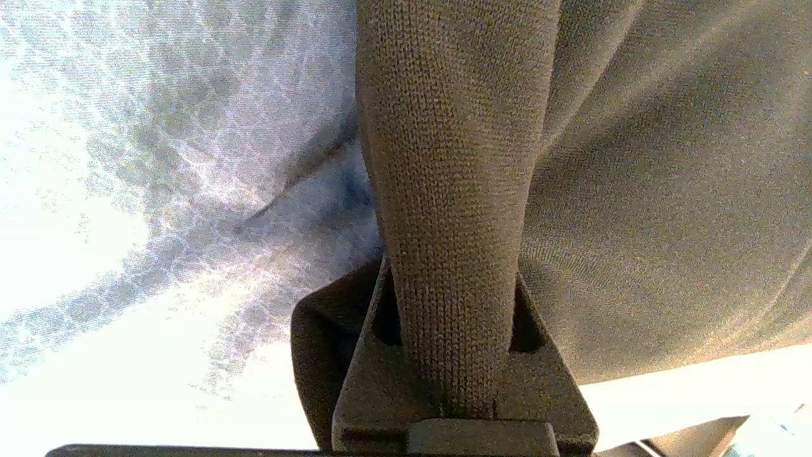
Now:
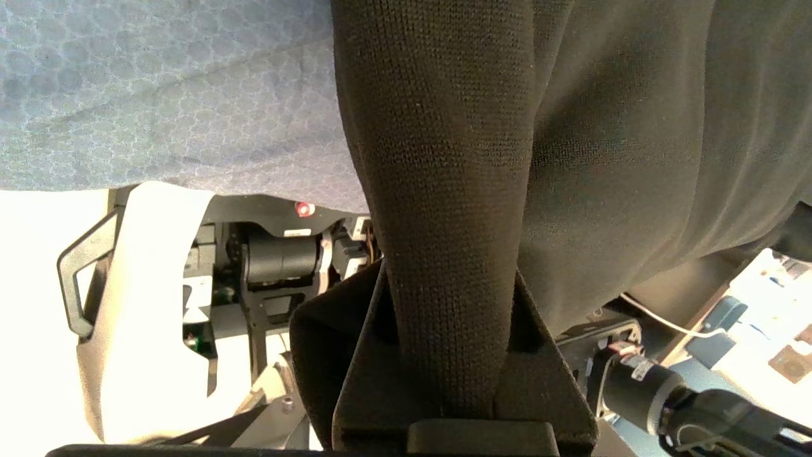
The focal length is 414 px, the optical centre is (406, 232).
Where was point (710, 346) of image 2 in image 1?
out of view
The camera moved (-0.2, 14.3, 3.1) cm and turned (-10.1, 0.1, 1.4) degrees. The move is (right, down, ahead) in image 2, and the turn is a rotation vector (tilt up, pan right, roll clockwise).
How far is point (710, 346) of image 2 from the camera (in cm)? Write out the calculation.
In image 1: out of view, so can't triangulate
Estimated depth ≈ 107.1 cm
